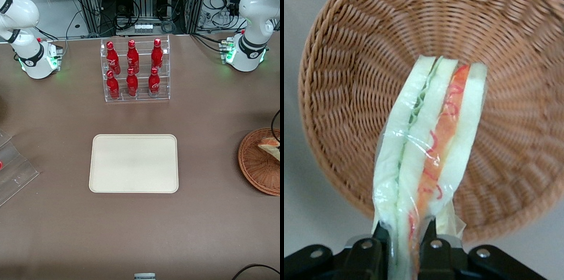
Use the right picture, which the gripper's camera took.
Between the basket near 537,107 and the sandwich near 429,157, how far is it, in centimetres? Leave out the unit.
18.8
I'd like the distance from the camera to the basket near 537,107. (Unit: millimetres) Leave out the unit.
289
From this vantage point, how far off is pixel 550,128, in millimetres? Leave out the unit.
286
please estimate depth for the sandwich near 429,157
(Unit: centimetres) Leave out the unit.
14.8
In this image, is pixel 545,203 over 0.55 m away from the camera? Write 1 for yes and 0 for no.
0
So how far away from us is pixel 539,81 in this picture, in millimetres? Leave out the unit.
281
